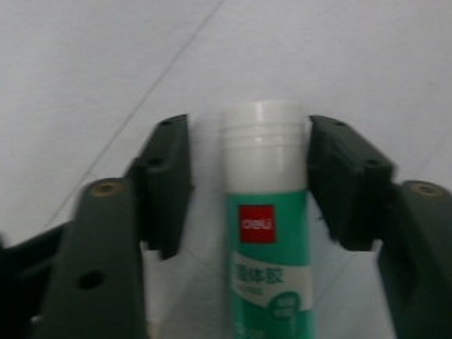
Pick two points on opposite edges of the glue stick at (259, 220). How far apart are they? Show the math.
Actual span ~ 2.1 cm
Edges: (228, 222), (306, 218)
Span in the image = sqrt((306 - 228)**2 + (222 - 218)**2) = 78 px
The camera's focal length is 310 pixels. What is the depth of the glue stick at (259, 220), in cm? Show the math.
Depth = focal length * actual span / span in the image = 310 * 2.1 / 78 = 8.3 cm
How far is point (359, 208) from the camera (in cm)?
7.3
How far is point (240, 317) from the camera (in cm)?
8.5
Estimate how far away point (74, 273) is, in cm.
5.1
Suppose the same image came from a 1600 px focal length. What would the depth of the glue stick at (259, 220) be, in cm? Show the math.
Depth = focal length * actual span / span in the image = 1600 * 2.1 / 78 = 43.1 cm
